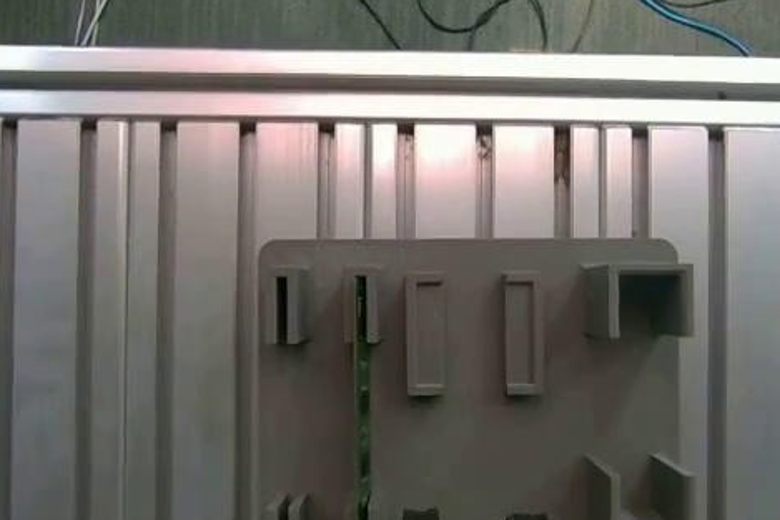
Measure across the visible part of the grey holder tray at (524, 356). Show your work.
Physical size ≈ 20.7 cm
Edge pixels: (256, 456), (677, 456)
Size in the image = 677 - 256 = 421 px
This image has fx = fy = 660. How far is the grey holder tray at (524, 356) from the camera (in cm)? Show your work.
Distance from the camera = focal length × physical size / size in the image = 660 × 20.7 / 421 = 32.5 cm
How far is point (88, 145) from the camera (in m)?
0.332
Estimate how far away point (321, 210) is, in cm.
33.5
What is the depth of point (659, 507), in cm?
31.2
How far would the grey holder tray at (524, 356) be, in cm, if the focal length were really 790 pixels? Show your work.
Distance from the camera = focal length × physical size / size in the image = 790 × 20.7 / 421 = 38.8 cm
